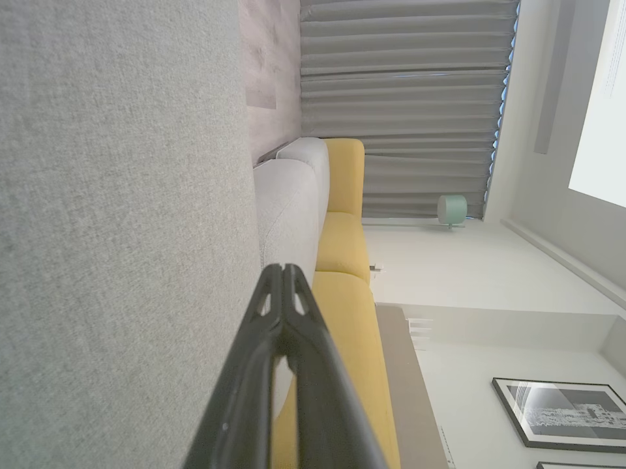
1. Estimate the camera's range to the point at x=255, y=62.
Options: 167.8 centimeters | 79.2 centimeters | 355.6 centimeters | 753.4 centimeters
167.8 centimeters
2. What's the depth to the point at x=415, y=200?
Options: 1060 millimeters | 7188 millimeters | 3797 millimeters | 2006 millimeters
3797 millimeters
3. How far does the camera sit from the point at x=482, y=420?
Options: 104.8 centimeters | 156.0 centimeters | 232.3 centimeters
156.0 centimeters
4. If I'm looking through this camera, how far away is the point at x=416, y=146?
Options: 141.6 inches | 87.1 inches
141.6 inches
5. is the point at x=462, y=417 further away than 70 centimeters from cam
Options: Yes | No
Yes
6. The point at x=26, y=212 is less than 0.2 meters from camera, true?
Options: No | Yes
Yes
